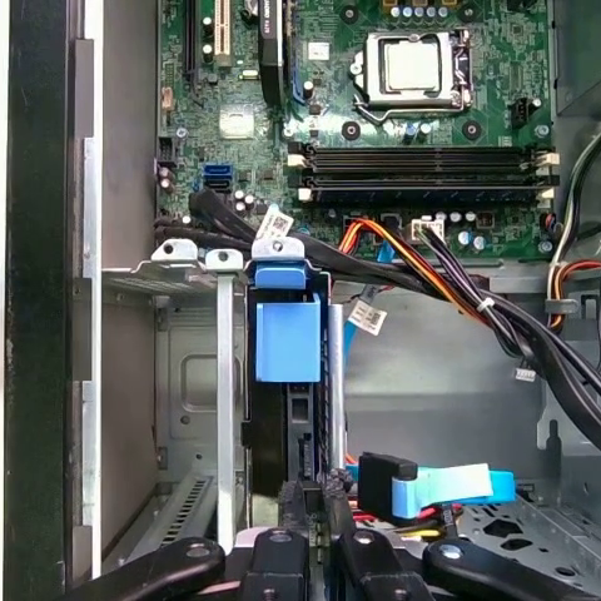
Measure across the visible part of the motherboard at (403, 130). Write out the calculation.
Real span ≈ 24.3 cm
Edge pixels: (159, 130), (551, 130)
Span in the image = 551 − 159 = 392 px
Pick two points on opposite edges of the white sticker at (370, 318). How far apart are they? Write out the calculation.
Real span ≈ 1.8 cm
Edge pixels: (352, 310), (382, 324)
Span in the image = √((382 − 352)² + (324 − 310)²) = 33 px
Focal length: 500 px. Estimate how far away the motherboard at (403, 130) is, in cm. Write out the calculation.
Depth = focal length × real span / span in the image = 500 × 24.3 / 392 = 31.0 cm
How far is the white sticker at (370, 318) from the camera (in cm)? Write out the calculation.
Depth = focal length × real span / span in the image = 500 × 1.8 / 33 = 27.3 cm
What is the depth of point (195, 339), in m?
0.317
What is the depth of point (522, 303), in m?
0.310
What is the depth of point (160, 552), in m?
0.107
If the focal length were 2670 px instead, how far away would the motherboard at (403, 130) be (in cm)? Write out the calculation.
Depth = focal length × real span / span in the image = 2670 × 24.3 / 392 = 165.5 cm
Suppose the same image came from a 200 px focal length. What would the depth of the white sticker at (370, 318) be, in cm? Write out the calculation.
Depth = focal length × real span / span in the image = 200 × 1.8 / 33 = 10.9 cm
